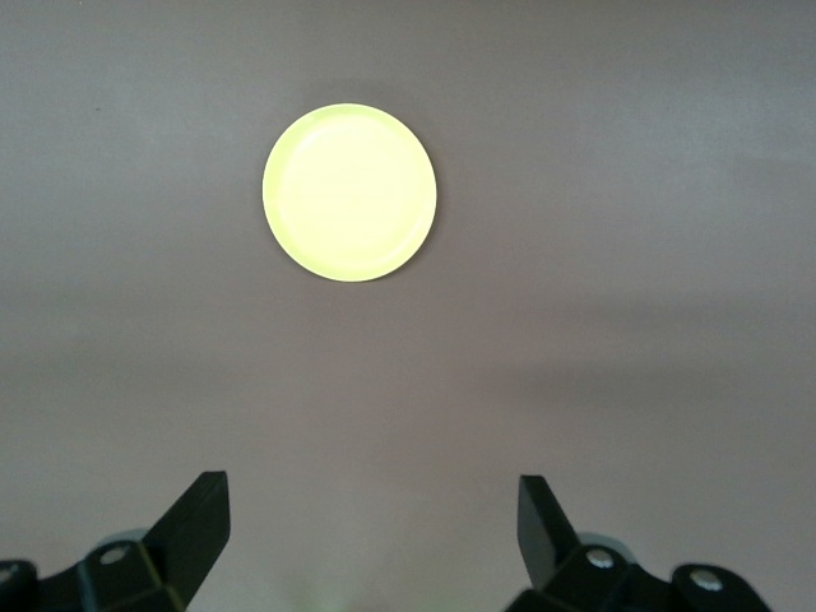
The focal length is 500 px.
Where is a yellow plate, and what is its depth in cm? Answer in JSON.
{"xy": [349, 185], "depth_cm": 53.7}
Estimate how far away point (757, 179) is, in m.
0.534
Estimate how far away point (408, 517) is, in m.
0.631
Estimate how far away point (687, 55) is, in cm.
50.8
